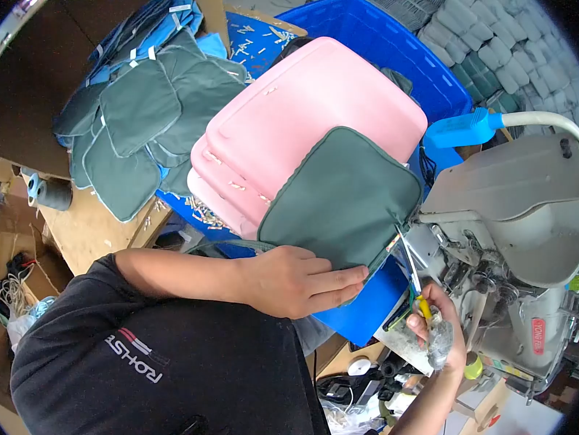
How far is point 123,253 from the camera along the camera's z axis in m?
0.255

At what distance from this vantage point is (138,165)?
1.238 ft

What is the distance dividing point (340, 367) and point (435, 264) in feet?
2.015

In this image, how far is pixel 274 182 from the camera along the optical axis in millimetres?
313

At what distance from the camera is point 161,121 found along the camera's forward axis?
35.9 cm

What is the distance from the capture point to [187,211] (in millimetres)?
412

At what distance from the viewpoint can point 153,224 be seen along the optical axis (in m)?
0.437

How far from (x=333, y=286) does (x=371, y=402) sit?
0.900m

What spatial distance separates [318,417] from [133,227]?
1.691ft

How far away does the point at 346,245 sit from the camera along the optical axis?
270 mm

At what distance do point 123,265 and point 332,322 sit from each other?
0.398 meters

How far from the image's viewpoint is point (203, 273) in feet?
0.824

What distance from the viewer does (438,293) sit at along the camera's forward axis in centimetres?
25.4

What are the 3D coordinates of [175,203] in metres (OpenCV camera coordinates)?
(-0.230, -0.030, 0.413)

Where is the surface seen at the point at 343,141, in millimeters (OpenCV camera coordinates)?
(77, -107, 295)

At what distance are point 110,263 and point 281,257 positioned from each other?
0.803 feet

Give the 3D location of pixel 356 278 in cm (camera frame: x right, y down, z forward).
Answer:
(7.5, 6.6, 23.5)

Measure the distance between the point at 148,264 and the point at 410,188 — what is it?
37.1 cm
